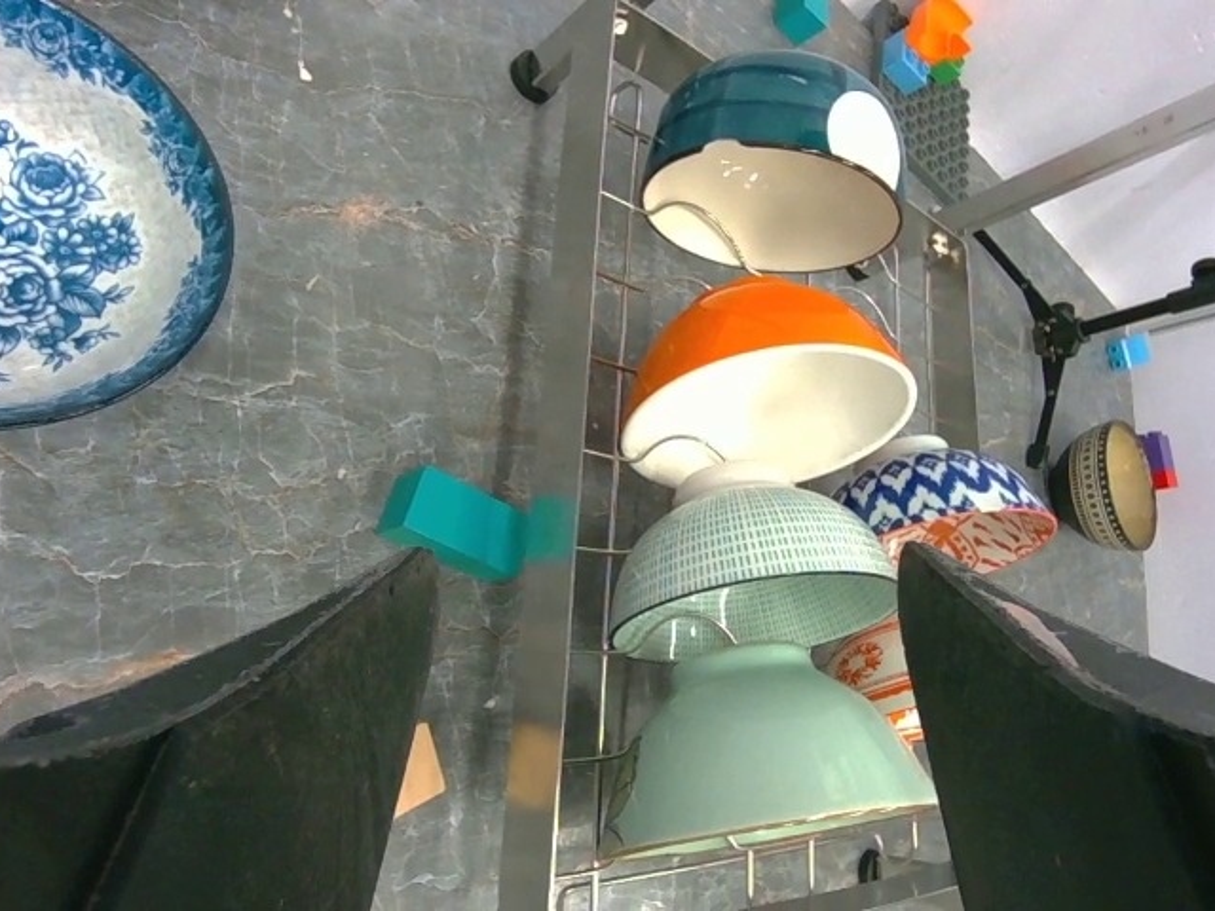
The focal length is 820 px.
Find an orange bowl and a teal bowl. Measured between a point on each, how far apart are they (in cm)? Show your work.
Orange bowl: pixel (771, 378), depth: about 30.9 cm
Teal bowl: pixel (771, 185), depth: about 34.7 cm
Gap across the image: about 8.6 cm
Depth gap = 34.7 - 30.9 = 3.8 cm
Total distance = sqrt(gap across the image^2 + depth gap^2) = sqrt(8.6^2 + 3.8^2) = 9.4 cm
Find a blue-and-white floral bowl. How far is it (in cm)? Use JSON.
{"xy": [44, 209], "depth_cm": 24.0}
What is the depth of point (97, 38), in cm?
21.9
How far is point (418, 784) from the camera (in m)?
0.275
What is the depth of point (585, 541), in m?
0.369
